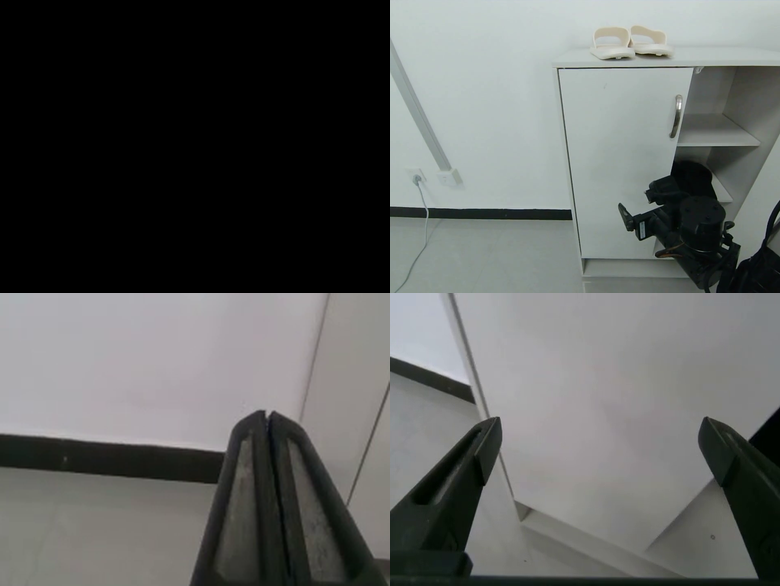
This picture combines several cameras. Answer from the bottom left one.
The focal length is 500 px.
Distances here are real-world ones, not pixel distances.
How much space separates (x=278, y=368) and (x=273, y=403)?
6.8cm

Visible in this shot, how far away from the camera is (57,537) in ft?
2.745

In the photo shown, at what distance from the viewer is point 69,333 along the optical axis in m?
0.798

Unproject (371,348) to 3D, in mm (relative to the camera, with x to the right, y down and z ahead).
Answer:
(187, -96, 512)

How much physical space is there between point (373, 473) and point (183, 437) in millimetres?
406

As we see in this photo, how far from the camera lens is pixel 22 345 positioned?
2.655 feet

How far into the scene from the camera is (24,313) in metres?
0.780

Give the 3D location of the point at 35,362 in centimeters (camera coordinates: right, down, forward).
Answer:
(-25.9, -12.6, 82.6)

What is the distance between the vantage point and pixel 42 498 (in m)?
0.894

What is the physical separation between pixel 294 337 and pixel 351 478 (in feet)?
0.955

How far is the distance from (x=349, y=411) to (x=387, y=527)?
0.185 metres

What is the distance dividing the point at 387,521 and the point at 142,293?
19.09 inches

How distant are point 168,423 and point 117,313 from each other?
8.42 inches

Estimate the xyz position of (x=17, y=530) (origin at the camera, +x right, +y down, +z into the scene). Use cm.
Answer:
(-29.6, 15.2, 84.1)

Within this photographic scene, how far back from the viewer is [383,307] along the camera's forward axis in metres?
0.481

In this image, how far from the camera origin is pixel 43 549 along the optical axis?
2.684 ft

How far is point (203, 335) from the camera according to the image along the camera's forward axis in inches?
31.26

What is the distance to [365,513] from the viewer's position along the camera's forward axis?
621mm
